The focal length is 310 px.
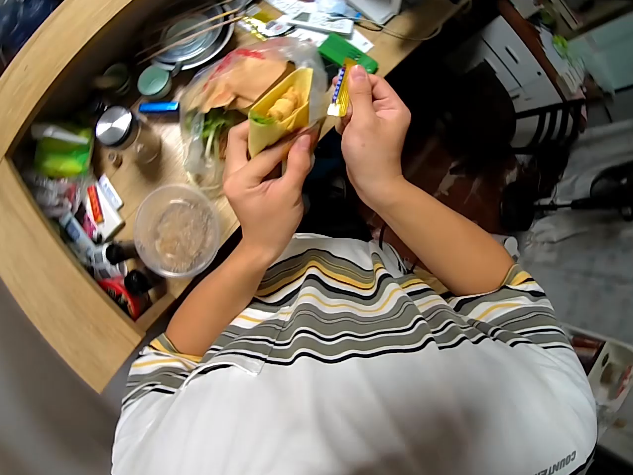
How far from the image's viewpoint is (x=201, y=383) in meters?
0.252

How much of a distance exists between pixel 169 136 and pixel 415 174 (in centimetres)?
155.4

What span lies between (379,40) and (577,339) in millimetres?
1383

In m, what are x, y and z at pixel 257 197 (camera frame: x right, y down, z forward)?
(-0.052, -0.035, 0.264)

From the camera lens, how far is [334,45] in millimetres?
587

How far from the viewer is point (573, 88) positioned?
1.029 meters

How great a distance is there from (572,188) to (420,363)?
2.203 meters

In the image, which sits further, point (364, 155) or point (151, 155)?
point (151, 155)

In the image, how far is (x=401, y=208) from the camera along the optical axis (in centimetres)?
30.6

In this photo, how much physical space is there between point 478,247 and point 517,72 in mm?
1511

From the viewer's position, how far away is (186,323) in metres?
0.349

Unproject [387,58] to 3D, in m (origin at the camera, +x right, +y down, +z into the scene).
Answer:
(0.172, -0.425, 0.627)

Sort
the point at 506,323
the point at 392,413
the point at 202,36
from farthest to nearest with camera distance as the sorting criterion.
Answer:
the point at 202,36
the point at 506,323
the point at 392,413

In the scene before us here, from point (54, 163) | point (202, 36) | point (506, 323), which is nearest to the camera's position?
point (506, 323)

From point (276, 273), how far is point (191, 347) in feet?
0.524

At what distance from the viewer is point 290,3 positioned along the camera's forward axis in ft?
1.851

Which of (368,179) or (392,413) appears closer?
(392,413)

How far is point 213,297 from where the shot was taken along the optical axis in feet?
1.050

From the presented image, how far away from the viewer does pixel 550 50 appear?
987 mm

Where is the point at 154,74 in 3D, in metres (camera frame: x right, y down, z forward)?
(-0.335, -0.324, 0.493)

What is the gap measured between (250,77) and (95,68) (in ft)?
1.146

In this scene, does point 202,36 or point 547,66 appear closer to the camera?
point 202,36

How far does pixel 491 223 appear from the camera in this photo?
1750mm
